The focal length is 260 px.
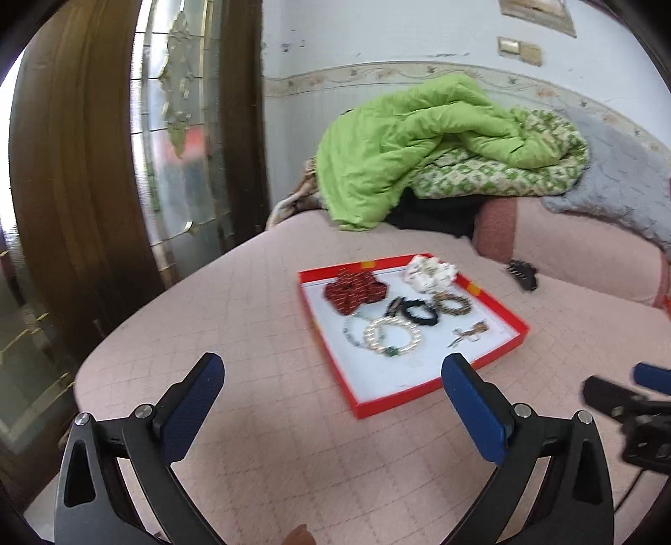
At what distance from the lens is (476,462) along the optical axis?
0.167 m

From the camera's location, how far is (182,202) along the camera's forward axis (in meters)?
0.751

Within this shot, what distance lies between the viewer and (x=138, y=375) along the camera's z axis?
24.9cm

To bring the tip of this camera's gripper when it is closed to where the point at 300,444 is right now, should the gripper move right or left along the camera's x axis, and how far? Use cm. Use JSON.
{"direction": "left", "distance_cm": 3.0}

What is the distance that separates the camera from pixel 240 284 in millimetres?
446

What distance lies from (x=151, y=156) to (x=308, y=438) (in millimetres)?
843

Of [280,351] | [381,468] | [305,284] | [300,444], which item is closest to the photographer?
[381,468]

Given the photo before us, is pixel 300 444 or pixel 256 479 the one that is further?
pixel 300 444

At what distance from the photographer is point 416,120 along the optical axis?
0.570 meters

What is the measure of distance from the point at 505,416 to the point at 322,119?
44.27 inches

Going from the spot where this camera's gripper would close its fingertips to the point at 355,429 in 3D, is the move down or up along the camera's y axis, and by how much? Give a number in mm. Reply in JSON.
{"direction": "down", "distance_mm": 106}

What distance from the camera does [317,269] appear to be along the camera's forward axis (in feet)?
1.422

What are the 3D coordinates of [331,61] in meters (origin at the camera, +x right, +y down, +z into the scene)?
(-0.008, -0.886, 0.766)

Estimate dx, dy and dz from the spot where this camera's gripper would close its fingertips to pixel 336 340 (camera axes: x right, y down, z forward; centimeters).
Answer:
(0.5, 4.1, 18.9)

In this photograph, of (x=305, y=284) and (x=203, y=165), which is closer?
(x=305, y=284)

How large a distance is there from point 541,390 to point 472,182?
51.2cm

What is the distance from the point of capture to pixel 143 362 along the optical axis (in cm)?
27.1

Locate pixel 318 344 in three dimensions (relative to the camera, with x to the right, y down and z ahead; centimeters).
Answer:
(-1.8, 8.1, 32.0)

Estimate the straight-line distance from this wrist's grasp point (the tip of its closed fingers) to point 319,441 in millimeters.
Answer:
134

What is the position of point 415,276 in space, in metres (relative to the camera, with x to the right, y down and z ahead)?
(0.138, -0.006, 0.416)

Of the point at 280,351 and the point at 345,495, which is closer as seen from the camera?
the point at 345,495

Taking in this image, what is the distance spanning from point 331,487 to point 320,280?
32.8cm

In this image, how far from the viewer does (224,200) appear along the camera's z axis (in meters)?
0.913

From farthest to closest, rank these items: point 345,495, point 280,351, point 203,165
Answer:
point 203,165 → point 280,351 → point 345,495

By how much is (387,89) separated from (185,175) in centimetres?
78.8

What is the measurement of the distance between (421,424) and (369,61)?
1.093 m

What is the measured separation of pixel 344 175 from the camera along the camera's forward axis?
2.088 ft
